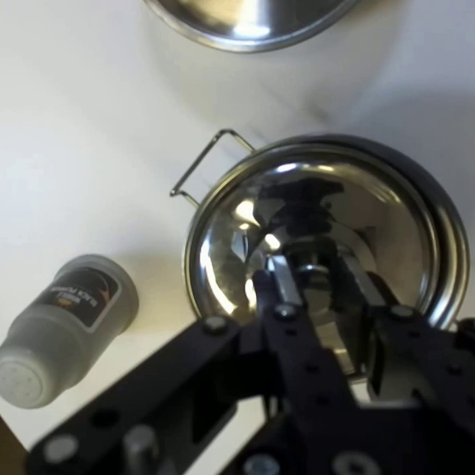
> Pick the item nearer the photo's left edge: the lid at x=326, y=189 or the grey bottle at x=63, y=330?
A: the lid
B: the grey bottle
B
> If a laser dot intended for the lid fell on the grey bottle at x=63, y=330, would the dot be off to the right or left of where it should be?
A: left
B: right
A
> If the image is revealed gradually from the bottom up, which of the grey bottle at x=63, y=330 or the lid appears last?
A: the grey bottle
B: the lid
B
